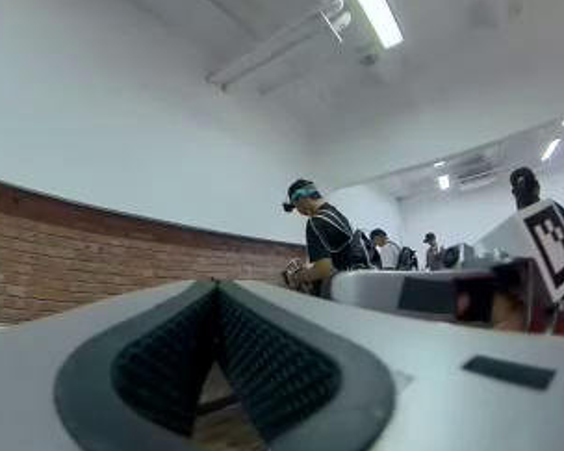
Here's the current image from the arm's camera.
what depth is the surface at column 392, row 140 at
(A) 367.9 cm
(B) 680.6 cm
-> A
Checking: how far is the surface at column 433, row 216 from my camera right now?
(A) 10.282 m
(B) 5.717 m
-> B
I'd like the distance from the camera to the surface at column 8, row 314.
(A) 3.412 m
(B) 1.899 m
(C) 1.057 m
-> C
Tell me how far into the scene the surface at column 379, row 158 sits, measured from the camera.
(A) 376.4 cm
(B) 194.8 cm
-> A
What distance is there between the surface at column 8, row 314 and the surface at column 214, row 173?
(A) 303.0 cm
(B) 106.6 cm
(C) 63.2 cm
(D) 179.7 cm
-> D
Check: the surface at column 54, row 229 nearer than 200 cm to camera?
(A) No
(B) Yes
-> B
